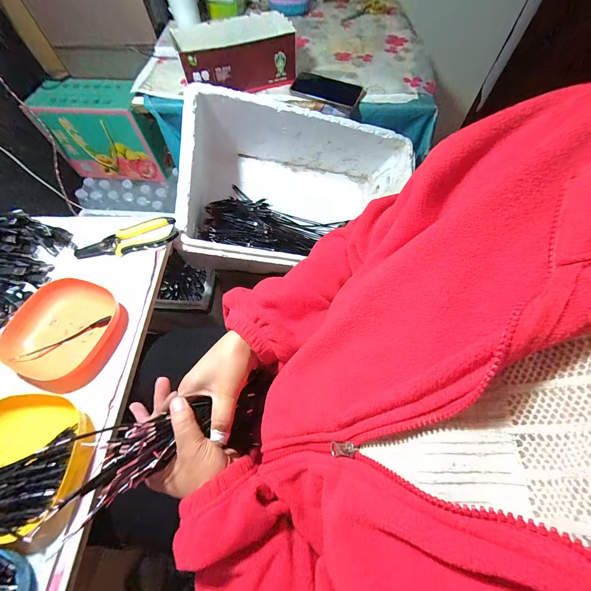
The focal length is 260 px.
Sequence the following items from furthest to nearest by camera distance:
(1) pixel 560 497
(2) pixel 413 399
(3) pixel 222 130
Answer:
(3) pixel 222 130, (2) pixel 413 399, (1) pixel 560 497

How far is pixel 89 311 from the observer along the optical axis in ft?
1.310

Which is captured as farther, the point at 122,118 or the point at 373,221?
the point at 122,118

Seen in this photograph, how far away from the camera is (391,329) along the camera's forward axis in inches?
8.02

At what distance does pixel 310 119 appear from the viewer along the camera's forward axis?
576 mm

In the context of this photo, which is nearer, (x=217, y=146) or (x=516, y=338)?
(x=516, y=338)

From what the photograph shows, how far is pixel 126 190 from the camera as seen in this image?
0.927 meters

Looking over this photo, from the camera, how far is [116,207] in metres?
0.907

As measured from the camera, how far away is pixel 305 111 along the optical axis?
57.6cm

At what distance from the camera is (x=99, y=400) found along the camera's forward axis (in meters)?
0.348

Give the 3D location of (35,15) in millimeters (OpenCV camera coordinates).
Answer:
(-672, -721, 682)

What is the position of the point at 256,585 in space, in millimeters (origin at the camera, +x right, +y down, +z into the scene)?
(-32, 239, 217)

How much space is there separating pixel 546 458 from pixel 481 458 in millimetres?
29

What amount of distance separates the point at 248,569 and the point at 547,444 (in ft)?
0.806

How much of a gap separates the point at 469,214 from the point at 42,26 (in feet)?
3.781

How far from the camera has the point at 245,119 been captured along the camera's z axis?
588 mm

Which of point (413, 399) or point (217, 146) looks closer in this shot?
point (413, 399)

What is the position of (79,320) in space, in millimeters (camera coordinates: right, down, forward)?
(-322, 38, 394)

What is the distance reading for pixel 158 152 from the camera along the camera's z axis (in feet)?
2.743

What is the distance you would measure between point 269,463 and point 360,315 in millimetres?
182

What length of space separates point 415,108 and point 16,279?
849mm

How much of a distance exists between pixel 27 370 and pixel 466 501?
1.633 ft

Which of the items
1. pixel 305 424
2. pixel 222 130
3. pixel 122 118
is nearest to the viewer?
pixel 305 424
